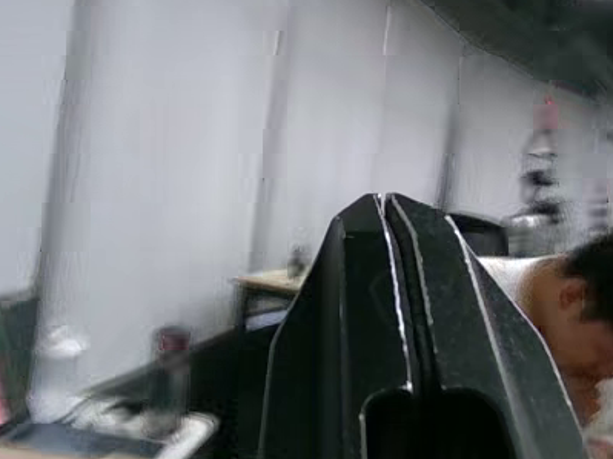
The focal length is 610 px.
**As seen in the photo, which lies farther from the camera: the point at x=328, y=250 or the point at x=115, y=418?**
Looks like the point at x=115, y=418.

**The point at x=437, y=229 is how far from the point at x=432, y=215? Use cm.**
~0.4 cm

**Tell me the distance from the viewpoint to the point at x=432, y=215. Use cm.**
About 8.4 cm from the camera.

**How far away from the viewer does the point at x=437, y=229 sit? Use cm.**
8.0 cm.

